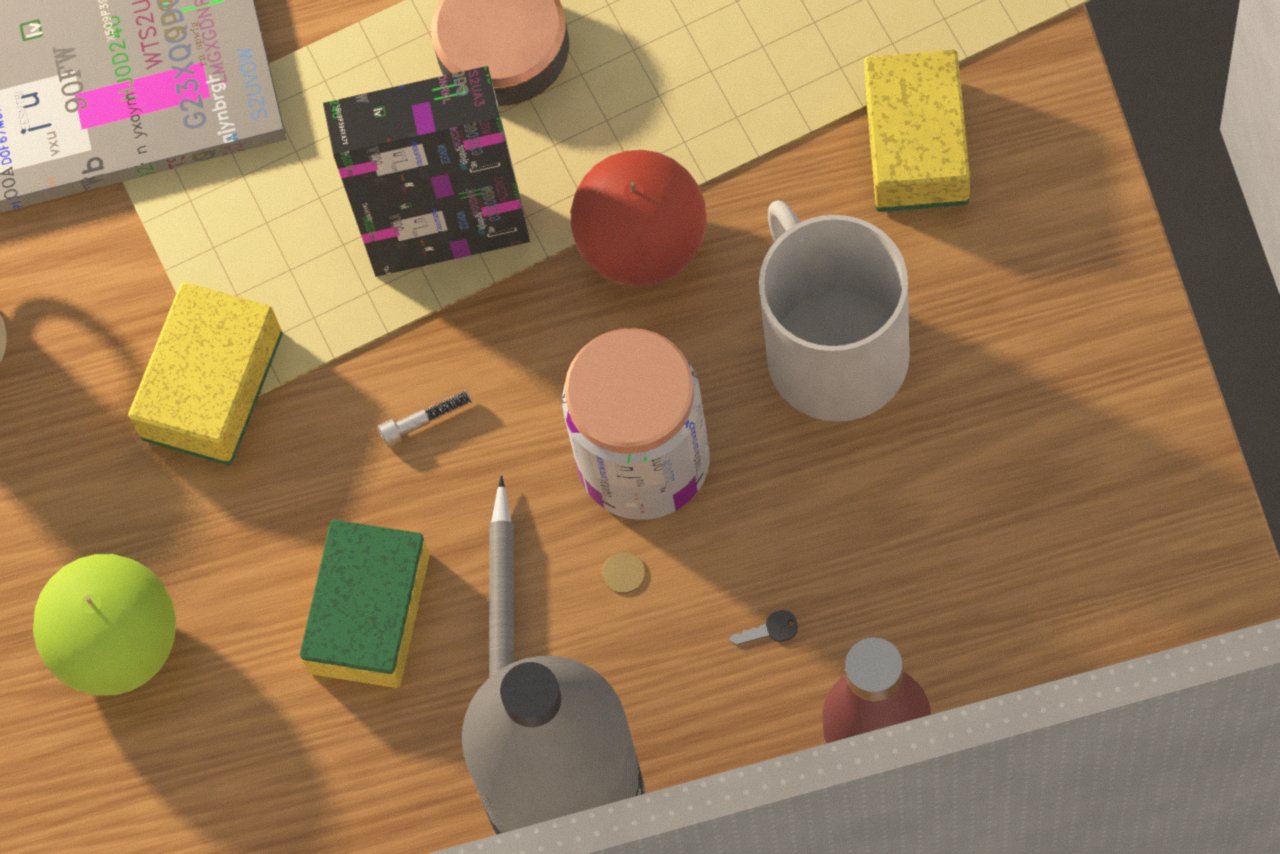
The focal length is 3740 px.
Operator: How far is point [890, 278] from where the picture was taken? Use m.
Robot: 2.24 m
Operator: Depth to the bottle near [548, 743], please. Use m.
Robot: 1.92 m
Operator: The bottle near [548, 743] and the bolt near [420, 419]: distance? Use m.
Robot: 0.41 m
